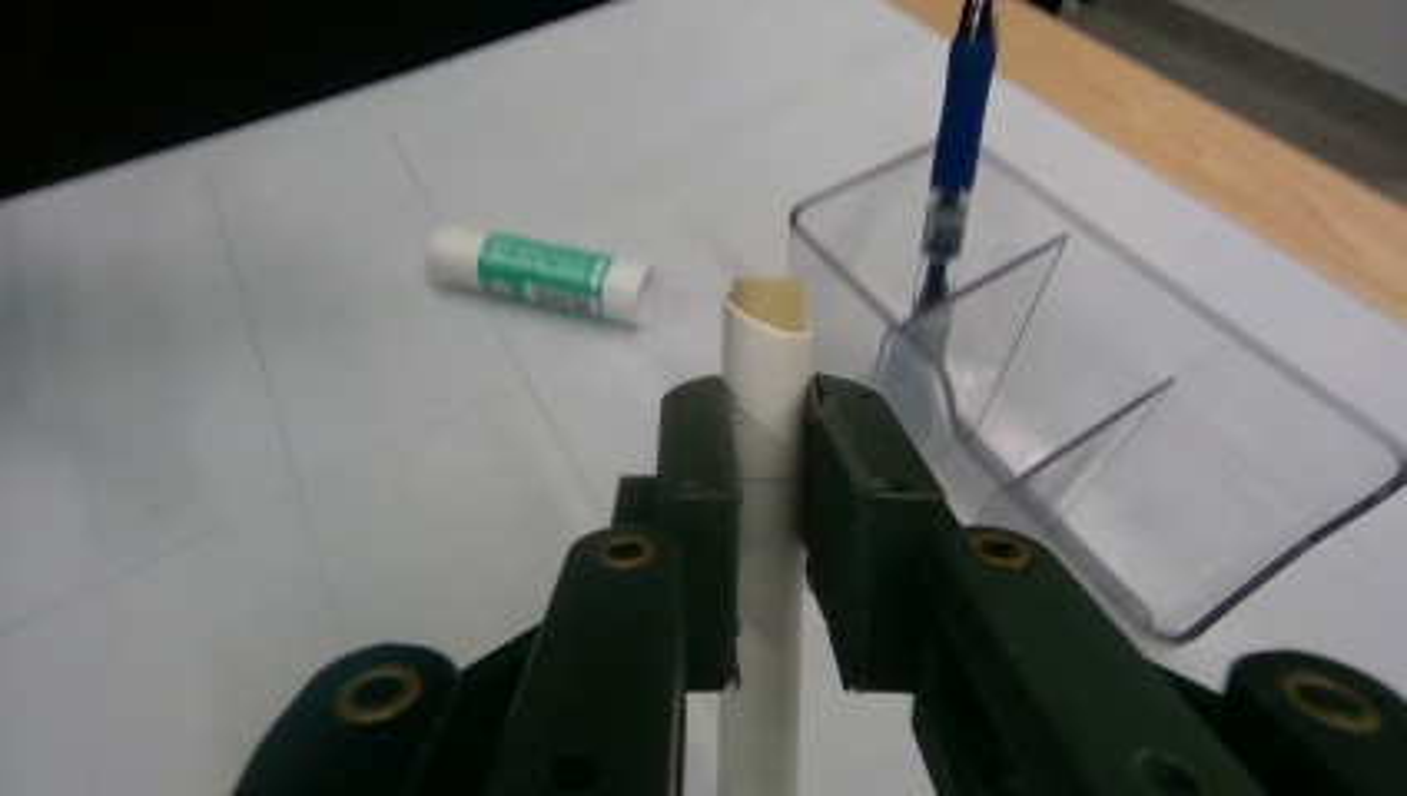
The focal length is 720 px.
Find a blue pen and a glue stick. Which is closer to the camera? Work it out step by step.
Blue pen: pixel (960, 137), depth ≈ 19.1 cm
Glue stick: pixel (539, 273), depth ≈ 29.2 cm
Comparison: 19.1 < 29.2
Closer to the camera: blue pen
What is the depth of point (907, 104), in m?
0.38
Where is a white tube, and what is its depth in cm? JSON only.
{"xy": [764, 399], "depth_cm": 9.0}
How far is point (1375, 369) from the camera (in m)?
0.27
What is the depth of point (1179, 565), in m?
0.23
